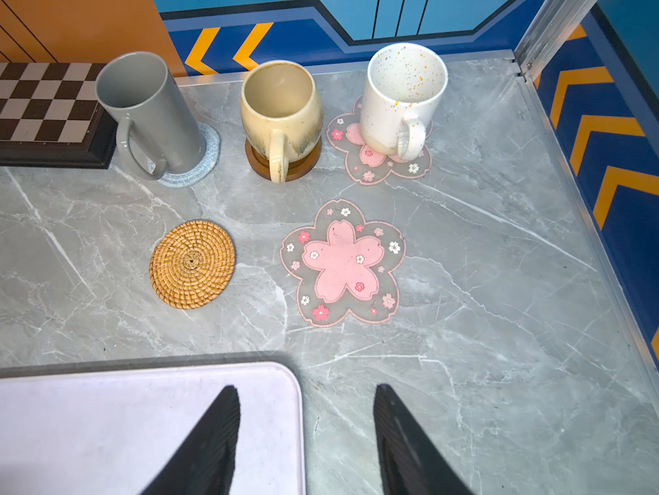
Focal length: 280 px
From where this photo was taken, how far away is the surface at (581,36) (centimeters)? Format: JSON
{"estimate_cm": 42.6}

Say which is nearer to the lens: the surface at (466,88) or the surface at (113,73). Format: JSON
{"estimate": "surface at (113,73)"}

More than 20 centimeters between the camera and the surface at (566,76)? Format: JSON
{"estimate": true}

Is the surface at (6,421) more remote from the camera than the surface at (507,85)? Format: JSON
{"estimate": false}

